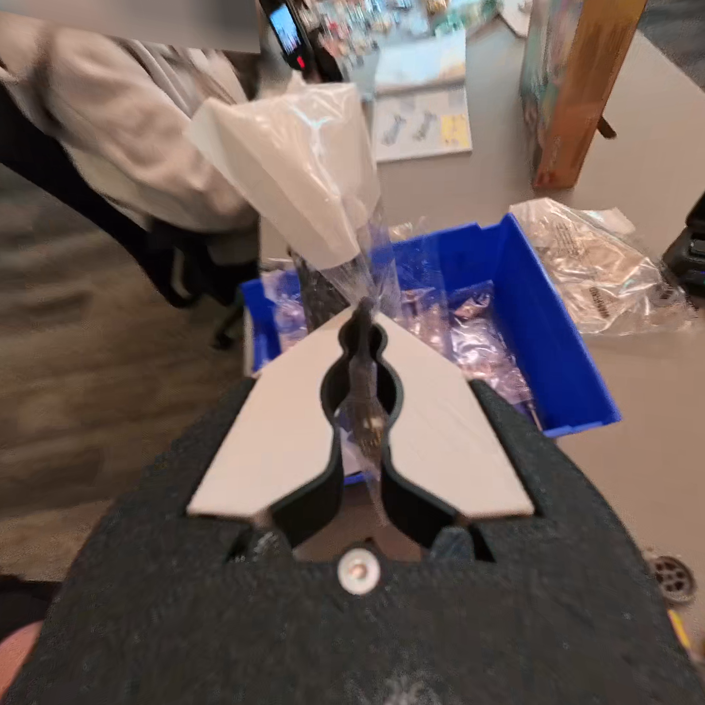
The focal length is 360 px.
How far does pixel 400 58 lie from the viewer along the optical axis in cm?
73.5

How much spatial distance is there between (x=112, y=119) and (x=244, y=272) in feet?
1.371

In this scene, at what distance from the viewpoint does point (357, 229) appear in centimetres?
12.2

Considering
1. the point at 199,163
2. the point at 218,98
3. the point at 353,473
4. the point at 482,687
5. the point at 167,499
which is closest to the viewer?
the point at 482,687

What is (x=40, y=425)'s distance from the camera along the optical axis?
141.6 cm

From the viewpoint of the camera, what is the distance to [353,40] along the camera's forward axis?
0.820 metres

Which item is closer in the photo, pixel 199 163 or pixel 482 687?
pixel 482 687

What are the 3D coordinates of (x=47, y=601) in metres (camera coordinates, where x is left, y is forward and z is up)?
(0.353, 0.436, -0.289)

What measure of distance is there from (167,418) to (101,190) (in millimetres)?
841

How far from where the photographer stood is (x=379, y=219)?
0.134 metres

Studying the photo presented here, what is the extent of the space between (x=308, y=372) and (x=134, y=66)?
0.700 metres

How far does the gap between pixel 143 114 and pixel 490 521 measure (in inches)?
27.78

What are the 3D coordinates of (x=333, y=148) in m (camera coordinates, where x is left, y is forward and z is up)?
(0.006, 0.115, 0.066)

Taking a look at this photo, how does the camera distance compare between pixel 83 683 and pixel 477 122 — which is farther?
pixel 477 122

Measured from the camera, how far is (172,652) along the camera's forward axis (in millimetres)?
46

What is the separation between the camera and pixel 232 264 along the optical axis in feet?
2.904

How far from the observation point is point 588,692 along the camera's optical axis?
0.134 ft

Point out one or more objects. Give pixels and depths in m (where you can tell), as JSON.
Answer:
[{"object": "blue bin", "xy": [536, 303], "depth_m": 0.321}, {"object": "clear plastic bag", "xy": [311, 165]}]
